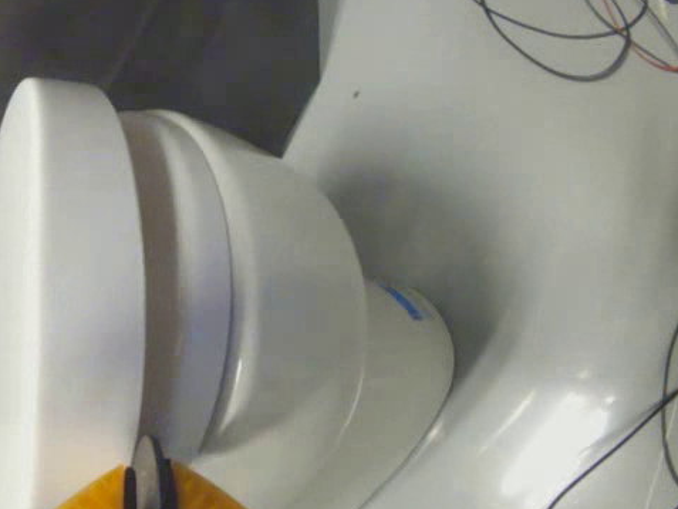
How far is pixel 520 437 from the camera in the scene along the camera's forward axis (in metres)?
0.347

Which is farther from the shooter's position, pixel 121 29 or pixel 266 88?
pixel 266 88

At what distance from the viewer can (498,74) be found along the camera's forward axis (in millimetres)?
456

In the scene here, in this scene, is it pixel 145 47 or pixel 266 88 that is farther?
pixel 266 88

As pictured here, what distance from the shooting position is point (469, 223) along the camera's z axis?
46.4 cm

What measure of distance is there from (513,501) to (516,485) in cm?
1.6

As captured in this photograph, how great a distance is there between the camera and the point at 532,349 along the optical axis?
37.1 centimetres

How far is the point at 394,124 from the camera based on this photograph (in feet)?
1.916

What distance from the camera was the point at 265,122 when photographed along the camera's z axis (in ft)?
2.302

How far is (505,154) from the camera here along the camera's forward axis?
44.3cm

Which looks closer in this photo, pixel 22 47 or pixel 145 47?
pixel 22 47

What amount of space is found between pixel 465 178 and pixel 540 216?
0.109m

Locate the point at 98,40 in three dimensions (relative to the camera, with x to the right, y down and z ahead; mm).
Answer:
(-270, -325, 482)

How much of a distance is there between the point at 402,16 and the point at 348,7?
0.146 m

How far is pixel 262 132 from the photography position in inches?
27.84

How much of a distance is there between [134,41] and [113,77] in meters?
0.064

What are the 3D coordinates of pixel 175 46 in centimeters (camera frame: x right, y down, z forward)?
(-19.2, -33.2, 55.5)

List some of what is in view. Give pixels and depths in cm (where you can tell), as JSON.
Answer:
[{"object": "floor", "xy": [505, 191], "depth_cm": 43.7}, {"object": "toilet lid", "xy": [58, 304]}]
